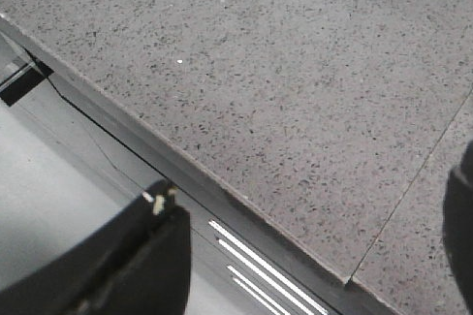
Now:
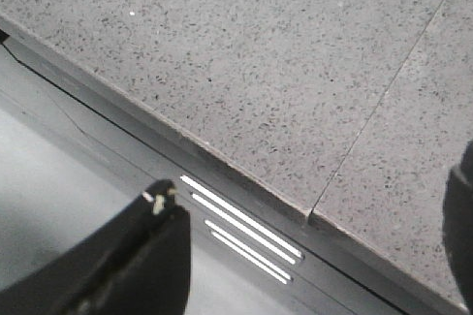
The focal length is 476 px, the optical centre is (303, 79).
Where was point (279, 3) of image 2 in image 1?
[323, 57]
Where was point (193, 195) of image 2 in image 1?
[219, 240]
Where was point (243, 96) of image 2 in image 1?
[284, 150]
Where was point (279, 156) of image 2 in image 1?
[318, 216]
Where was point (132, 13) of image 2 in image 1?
[180, 60]
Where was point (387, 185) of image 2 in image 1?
[430, 256]
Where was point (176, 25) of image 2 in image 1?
[222, 75]
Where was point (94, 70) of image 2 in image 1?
[139, 115]
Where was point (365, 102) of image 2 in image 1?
[409, 164]
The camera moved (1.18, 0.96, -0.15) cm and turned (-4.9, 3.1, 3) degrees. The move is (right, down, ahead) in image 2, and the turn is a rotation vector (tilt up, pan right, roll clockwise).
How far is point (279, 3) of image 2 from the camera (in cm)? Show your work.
In image 1: (323, 57)
Lens distortion: small
Corrected for the turn = (323, 57) rotated by (4.9, -3.1, -3) degrees = (295, 16)
Disparity in x = 295 - 279 = 16 px
Pixels from centre = 295 - 303 = -8 px
Depth = (focal length * move right - pixels from centre * move ahead) / disparity = (476 * 1.18 - (-8) * (-0.15)) / 16 = (561.68 - 1.2) / 16 = 560.48 / 16 = 35.0 cm
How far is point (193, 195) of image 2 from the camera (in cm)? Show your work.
In image 1: (219, 240)
Lens distortion: small
Corrected for the turn = (219, 240) rotated by (4.9, -3.1, -3) degrees = (202, 202)
Disparity in x = 202 - 193 = 9 px, too small to triangulate
Depth by eye ≈ 59.9 cm
